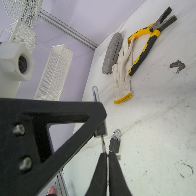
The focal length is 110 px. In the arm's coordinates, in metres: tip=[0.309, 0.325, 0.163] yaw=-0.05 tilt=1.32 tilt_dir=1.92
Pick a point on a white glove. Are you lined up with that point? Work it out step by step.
White glove: at (122, 80)
Going straight down, the gripper lands at: (105, 157)
Error right in the picture ≈ -0.088 m (measured parallel to the ground, though from here the point appears right of the landing spot)
Error up in the picture ≈ 0.218 m
Picture right, in the arm's axes = (cos(yaw), sin(yaw)) = (cos(-0.05), sin(-0.05)) = (0.999, -0.050)
Picture up, in the arm's axes = (-sin(yaw), cos(yaw)) = (0.050, 0.999)
Move = error right * picture right + error up * picture up = -0.088 * (0.999, -0.050) + 0.218 * (0.050, 0.999) = (-0.077, 0.222) m
Goal = tip + move = (0.309, 0.325) + (-0.077, 0.222) = (0.232, 0.547) m
Distance to move = sqrt((-0.077)^2 + 0.222^2) = 0.235 m
Lined up (within 0.02 m)? 0.235 >= 0.02, so no
